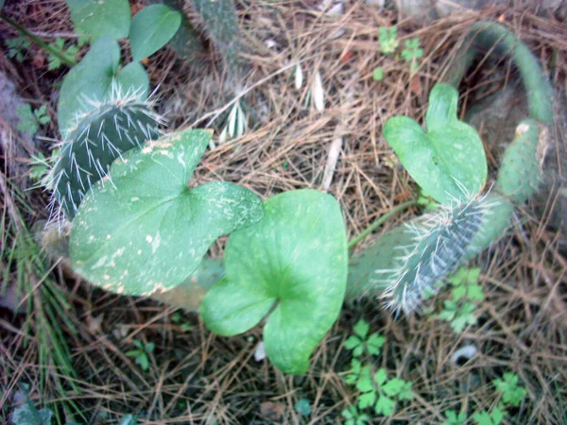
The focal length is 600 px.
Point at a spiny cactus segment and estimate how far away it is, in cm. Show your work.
Position in the image: (98, 145)
Edges: (50, 211), (142, 96)
Apparent size = sqrt((142 - 50)**2 + (211 - 96)**2) = 147 px
Actual size ~ 10.4 cm
Depth = focal length * actual size / apparent size = 600 * 10.4 / 147 = 42.4 cm
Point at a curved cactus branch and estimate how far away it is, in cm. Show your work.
Position in the image: (519, 59)
Edges: (469, 34), (552, 104)
Apparent size = sqrt((552 - 469)**2 + (104 - 34)**2) = 109 px
Actual size ~ 10.1 cm
Depth = focal length * actual size / apparent size = 600 * 10.1 / 109 = 55.6 cm
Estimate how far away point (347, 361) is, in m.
0.565
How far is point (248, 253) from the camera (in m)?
0.467
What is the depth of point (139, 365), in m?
0.573
